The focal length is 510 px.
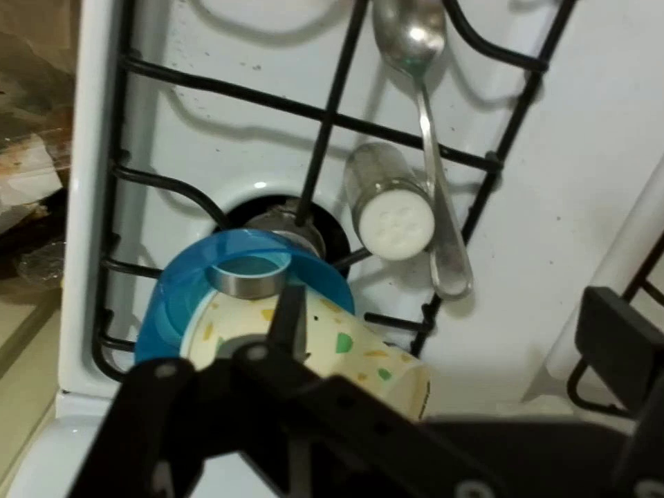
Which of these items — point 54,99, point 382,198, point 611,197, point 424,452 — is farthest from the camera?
point 54,99

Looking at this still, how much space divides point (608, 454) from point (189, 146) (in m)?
0.293

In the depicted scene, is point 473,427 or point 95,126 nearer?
point 473,427

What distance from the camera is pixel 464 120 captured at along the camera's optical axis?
32.1cm

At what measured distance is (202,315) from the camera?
265 millimetres

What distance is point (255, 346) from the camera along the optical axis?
11.6 cm

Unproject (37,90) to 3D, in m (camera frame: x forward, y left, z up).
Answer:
(0.465, 0.265, 0.143)

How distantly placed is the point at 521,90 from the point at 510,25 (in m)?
0.038

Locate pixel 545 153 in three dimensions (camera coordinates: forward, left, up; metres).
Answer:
(0.312, -0.132, 0.059)

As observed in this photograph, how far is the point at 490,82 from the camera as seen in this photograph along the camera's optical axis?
1.012 feet

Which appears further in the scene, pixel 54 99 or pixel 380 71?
pixel 54 99

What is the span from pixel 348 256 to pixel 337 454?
227 mm

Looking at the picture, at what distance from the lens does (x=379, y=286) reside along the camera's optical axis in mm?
356

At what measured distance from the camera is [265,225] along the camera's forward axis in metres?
0.335

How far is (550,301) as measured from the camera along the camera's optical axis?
0.359 metres

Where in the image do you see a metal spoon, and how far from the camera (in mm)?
(445, 228), 280 mm

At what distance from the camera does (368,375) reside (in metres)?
0.224

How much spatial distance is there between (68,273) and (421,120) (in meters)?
0.246
